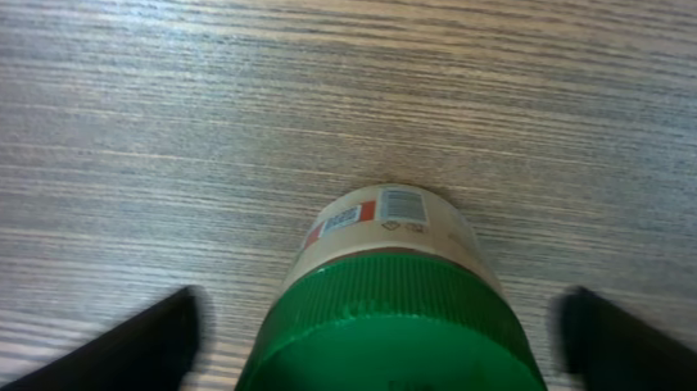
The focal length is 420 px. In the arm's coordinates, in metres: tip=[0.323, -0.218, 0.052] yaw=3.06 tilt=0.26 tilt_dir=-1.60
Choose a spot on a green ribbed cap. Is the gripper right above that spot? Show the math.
Green ribbed cap: pixel (393, 319)
Where the gripper would land: (383, 308)
Error right in the image: about 0.002 m
Error up in the image: about 0.007 m (measured parallel to the ground, though from here the point appears below the landing spot)
Image right, in the arm's axes = (cos(yaw), sin(yaw)) = (cos(3.06), sin(3.06)) = (-0.997, 0.082)
Image up, in the arm's axes = (-sin(yaw), cos(yaw)) = (-0.082, -0.997)
Move = error right * image right + error up * image up = 0.002 * (-0.997, 0.082) + 0.007 * (-0.082, -0.997) = (-0.003, -0.007) m
Goal = tip + move = (0.323, -0.218) + (-0.003, -0.007) = (0.320, -0.225) m
Distance to move = sqrt((-0.003)^2 + (-0.007)^2) = 0.008 m
Lined up (within 0.02 m)? 0.008 < 0.02, so yes
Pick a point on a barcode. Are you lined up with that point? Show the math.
Barcode: pixel (402, 204)
Where the gripper would land: (383, 308)
Error right in the image: about 0.005 m
Error up in the image: about 0.013 m
Image right, in the arm's axes = (cos(yaw), sin(yaw)) = (cos(3.06), sin(3.06)) = (-0.997, 0.082)
Image up, in the arm's axes = (-sin(yaw), cos(yaw)) = (-0.082, -0.997)
Move = error right * image right + error up * image up = 0.005 * (-0.997, 0.082) + 0.013 * (-0.082, -0.997) = (-0.006, -0.013) m
Goal = tip + move = (0.323, -0.218) + (-0.006, -0.013) = (0.317, -0.231) m
Distance to move = sqrt((-0.006)^2 + (-0.013)^2) = 0.014 m
Lined up (within 0.02 m)? 0.014 < 0.02, so yes
